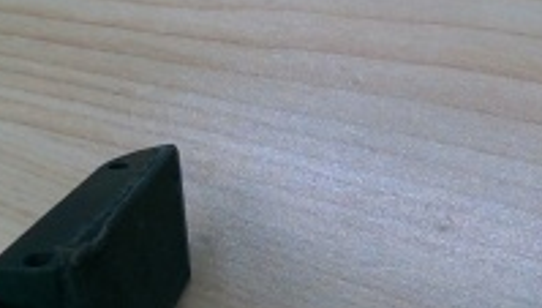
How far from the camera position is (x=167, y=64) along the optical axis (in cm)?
12.7

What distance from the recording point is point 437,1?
0.13 m

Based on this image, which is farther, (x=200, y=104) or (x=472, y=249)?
(x=200, y=104)

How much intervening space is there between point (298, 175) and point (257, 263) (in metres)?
0.02

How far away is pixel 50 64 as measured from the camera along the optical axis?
131 mm

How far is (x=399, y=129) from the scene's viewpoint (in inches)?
4.43

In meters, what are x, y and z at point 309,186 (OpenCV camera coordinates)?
(0.007, 0.006, 0.109)

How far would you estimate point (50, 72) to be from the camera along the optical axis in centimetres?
13.0

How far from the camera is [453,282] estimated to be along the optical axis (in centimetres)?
9.7

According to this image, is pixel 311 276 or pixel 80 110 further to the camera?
pixel 80 110

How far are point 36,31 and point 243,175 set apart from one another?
5.8 cm

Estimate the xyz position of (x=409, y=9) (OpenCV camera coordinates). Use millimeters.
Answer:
(30, -31, 126)

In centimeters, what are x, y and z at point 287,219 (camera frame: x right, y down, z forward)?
(0.3, 1.2, 10.7)

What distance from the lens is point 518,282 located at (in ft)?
0.31

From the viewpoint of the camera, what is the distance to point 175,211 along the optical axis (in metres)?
0.09

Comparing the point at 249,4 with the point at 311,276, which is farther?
the point at 249,4

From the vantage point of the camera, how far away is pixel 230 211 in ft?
0.36

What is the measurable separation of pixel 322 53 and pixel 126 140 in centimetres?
4.3

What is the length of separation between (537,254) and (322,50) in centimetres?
5.9

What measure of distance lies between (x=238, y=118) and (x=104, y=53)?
3.4 centimetres
